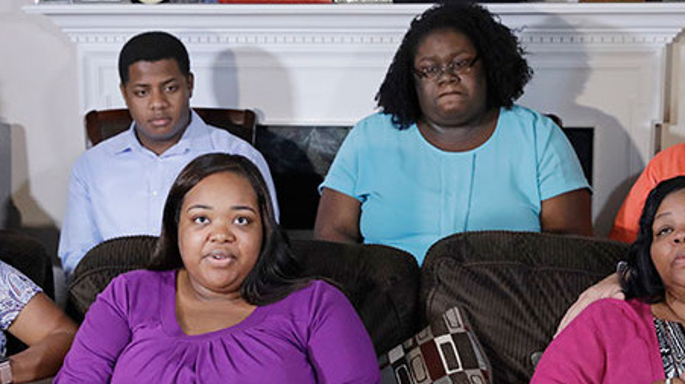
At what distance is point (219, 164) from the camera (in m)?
2.05

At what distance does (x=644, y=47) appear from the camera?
385 cm

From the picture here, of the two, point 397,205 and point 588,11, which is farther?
point 588,11

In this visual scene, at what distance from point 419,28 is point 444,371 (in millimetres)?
1220

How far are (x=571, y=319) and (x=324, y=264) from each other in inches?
21.5

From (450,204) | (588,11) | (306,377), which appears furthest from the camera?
(588,11)

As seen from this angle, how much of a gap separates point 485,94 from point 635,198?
1.59 ft

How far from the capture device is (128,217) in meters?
3.20

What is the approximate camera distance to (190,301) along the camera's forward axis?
6.83 feet

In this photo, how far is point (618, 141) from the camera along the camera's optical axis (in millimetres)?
3918

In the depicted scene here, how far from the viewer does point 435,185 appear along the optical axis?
294 cm

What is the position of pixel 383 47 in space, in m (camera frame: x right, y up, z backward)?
(0.15, 0.51, -3.90)

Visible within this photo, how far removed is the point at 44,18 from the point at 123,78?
1011 mm

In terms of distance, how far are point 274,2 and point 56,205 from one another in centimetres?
115

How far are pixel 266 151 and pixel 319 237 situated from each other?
1.05m

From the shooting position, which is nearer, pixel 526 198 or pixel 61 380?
pixel 61 380

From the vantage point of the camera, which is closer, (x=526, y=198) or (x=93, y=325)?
(x=93, y=325)

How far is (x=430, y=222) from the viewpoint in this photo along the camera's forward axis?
294cm

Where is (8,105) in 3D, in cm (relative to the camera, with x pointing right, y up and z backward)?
(-126, 33, -412)

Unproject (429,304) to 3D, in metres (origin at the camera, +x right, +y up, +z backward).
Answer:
(0.18, -0.23, -2.28)

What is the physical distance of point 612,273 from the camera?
88.9 inches

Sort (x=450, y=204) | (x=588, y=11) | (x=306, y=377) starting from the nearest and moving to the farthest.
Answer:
(x=306, y=377) < (x=450, y=204) < (x=588, y=11)

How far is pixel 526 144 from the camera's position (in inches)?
116
